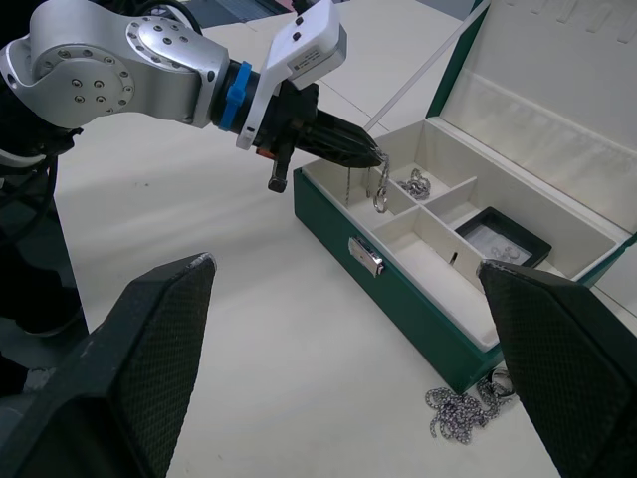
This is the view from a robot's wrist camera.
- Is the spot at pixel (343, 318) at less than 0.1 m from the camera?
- No.
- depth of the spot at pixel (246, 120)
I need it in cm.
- I'd say 26.4 cm.
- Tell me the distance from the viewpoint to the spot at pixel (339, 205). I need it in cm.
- I'd estimate 31.7 cm.
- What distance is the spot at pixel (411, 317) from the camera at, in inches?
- It's about 11.3 in away.
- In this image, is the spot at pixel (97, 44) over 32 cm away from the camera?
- No.
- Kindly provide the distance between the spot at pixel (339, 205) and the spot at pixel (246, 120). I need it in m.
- My estimate is 0.101 m.
